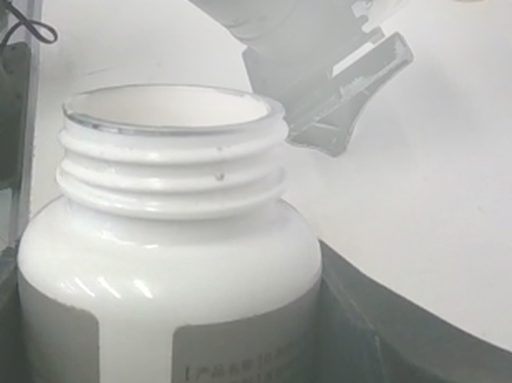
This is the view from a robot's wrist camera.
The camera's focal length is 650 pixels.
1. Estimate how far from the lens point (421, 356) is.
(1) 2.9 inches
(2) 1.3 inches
(1) 2.9 inches
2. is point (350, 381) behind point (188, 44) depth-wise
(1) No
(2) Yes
(1) No
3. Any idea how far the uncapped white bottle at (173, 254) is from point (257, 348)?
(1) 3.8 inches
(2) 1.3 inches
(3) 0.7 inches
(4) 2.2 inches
(3) 0.7 inches
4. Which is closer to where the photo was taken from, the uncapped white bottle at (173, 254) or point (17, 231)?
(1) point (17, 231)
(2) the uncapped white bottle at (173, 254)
(2) the uncapped white bottle at (173, 254)
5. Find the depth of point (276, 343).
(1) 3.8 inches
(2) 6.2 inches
(1) 3.8 inches
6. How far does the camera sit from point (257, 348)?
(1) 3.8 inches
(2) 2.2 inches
(1) 3.8 inches
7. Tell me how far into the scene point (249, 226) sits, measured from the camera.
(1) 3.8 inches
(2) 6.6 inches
(1) 3.8 inches
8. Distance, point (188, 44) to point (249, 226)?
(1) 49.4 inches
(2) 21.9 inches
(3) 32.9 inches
(2) 21.9 inches
